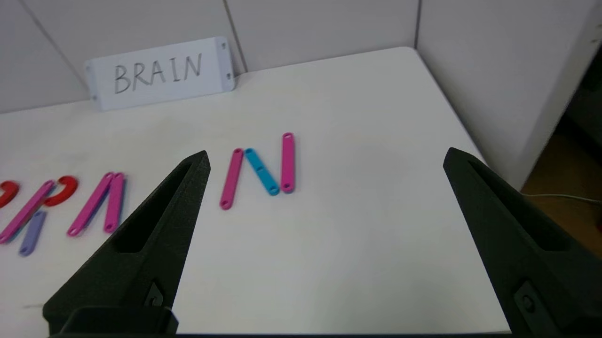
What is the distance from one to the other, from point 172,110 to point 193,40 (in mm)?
159

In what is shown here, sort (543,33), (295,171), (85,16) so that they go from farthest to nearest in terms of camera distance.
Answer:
(85,16) → (295,171) → (543,33)

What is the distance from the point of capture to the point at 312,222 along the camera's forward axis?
0.412 m

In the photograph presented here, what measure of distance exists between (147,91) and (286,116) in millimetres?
348

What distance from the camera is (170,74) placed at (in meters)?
0.682

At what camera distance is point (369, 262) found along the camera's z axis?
0.361 metres

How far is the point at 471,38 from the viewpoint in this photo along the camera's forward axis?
471mm

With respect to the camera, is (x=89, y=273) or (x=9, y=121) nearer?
(x=89, y=273)

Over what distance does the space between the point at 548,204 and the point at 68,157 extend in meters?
1.528

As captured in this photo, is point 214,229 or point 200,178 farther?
point 214,229

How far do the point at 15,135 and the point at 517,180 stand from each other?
3.348ft

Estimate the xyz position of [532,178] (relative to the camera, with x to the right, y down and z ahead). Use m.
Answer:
(0.945, 0.023, 1.254)

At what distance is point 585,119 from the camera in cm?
124.0

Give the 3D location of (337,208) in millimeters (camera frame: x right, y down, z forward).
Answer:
(47, 48, 421)

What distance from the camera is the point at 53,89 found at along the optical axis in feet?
2.436

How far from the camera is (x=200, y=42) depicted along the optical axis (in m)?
0.663

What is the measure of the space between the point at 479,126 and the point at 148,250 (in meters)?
0.539

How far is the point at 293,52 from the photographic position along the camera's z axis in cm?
69.6

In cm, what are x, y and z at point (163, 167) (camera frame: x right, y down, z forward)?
(-24.7, -0.9, 54.1)

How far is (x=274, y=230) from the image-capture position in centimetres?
41.5

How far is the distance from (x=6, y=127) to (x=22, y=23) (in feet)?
0.887

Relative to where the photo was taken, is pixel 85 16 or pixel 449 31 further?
pixel 85 16

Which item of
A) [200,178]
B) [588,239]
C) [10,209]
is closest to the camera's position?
[200,178]
